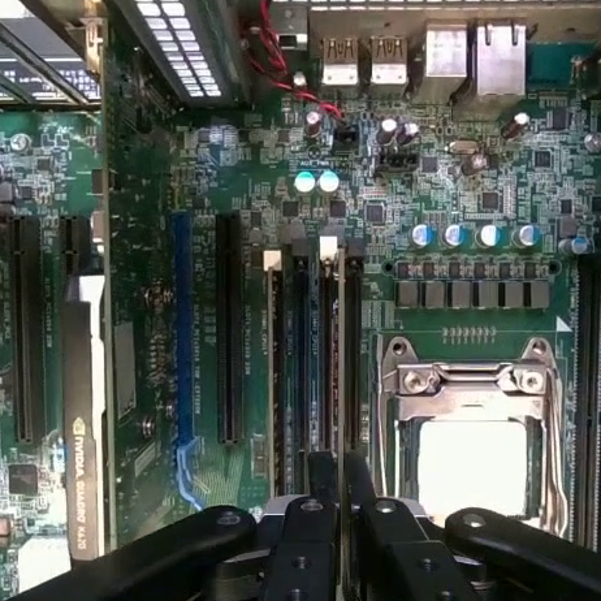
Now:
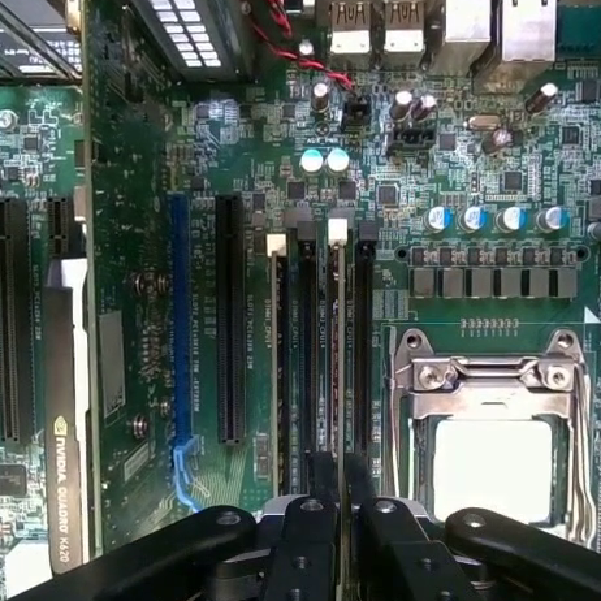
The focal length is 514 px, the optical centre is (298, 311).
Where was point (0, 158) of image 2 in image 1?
[15, 178]
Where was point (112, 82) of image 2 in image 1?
[125, 117]
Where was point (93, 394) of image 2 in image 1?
[108, 398]
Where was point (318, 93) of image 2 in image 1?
[310, 120]
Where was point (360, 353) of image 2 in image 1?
[350, 359]
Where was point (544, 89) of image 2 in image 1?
[517, 118]
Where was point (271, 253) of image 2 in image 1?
[267, 267]
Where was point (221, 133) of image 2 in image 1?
[221, 155]
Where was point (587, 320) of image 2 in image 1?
[559, 329]
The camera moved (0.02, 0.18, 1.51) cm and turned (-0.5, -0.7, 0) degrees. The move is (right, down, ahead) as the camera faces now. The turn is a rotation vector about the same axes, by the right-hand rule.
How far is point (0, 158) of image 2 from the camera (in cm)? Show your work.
Match in image 1: (15, 178)
Lens distortion: small
With the camera's turn undone = (15, 178) rotated by (0.5, 0.7, 0) degrees = (22, 174)
Parallax in x = 22 − 0 = 22 px
Pixels from centre = 22 − 298 = -276 px
Depth = (focal length × move right − pixels from centre × move ahead) / parallax = (514 × 0.02 − (-276) × 1.51) / 22 = (10.28 − (-416.76)) / 22 = 427.04 / 22 = 19.4 cm
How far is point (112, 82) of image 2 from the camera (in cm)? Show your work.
Match in image 1: (125, 117)
Lens distortion: small
With the camera's turn undone = (125, 117) rotated by (0.5, 0.7, 0) degrees = (131, 113)
Parallax in y = 113 − 82 = 31 px
Pixels from centre = 113 − 311 = -198 px
Depth = (focal length × move down − pixels from centre × move ahead) / parallax = (514 × 0.18 − (-198) × 1.51) / 31 = (92.52 − (-298.98)) / 31 = 391.5 / 31 = 12.6 cm
